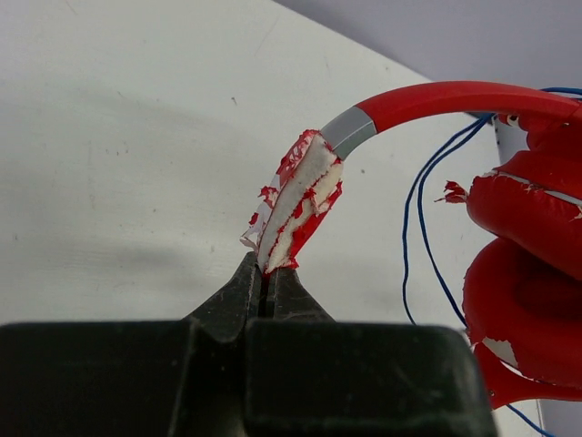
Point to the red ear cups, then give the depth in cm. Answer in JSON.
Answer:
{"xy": [532, 274], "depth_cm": 15.9}

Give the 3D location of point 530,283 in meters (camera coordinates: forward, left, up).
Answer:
(0.158, -0.110, -0.028)

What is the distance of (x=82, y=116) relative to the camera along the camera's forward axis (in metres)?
0.330

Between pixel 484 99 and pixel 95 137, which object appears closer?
pixel 484 99

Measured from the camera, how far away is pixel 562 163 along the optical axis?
12.2cm

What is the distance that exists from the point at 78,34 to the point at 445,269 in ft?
1.864

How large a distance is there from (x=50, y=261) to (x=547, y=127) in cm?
34.2

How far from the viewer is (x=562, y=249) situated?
0.121 meters

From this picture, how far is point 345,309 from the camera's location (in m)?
0.446

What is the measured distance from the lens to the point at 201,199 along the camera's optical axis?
1.234 ft

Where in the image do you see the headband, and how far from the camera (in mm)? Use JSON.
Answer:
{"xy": [296, 205], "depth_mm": 112}

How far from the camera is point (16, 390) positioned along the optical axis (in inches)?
1.23

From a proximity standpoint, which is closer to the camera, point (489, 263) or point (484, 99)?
point (484, 99)

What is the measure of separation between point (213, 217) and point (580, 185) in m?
0.314

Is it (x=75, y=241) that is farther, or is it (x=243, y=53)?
(x=243, y=53)

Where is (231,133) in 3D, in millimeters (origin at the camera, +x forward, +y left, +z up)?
(410, 61, 102)

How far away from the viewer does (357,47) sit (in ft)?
1.827

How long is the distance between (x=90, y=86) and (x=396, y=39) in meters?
0.451

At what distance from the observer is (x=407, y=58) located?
1.974ft
